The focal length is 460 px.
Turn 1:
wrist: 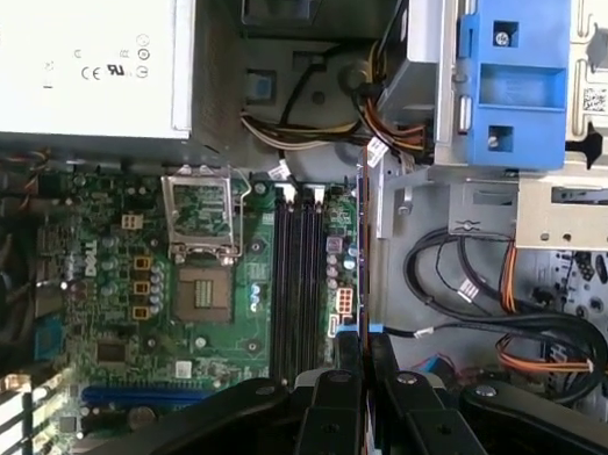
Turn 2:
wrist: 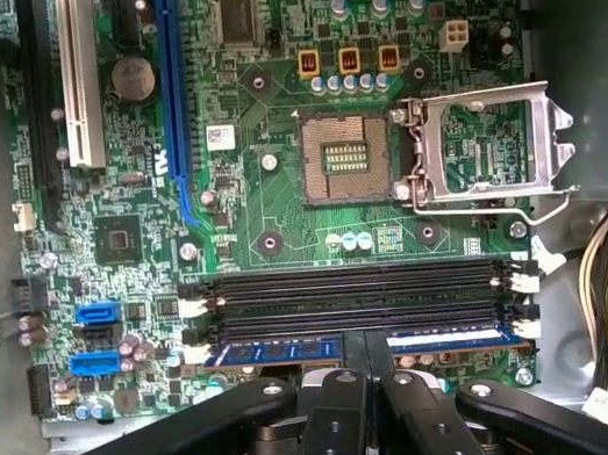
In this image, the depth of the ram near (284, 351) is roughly 20.2 cm.
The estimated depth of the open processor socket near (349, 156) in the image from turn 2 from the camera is 21.3 cm.
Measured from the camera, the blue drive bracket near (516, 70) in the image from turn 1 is 18.7 cm away.
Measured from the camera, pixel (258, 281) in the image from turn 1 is 34.4 cm away.
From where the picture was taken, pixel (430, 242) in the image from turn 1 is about 34.4 cm away.
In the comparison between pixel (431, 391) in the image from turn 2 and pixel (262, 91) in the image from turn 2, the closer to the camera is pixel (431, 391) in the image from turn 2.
